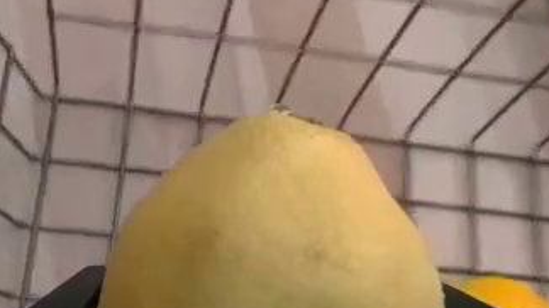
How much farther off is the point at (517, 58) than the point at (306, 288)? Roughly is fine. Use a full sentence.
The additional distance from the camera to the point at (517, 58), beyond the point at (306, 288), is 19 centimetres.
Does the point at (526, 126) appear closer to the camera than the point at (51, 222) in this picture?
no
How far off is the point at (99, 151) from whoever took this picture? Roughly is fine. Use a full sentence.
The point at (99, 151) lies at roughly 20 centimetres from the camera.
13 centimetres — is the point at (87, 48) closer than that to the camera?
no
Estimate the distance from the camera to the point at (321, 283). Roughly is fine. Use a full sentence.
The depth of the point at (321, 283) is 7 centimetres.
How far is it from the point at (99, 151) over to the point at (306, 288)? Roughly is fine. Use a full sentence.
The distance from the point at (99, 151) to the point at (306, 288) is 15 centimetres.
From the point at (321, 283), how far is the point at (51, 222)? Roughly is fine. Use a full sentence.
Between the point at (321, 283) and the point at (51, 222), the distance is 14 centimetres.
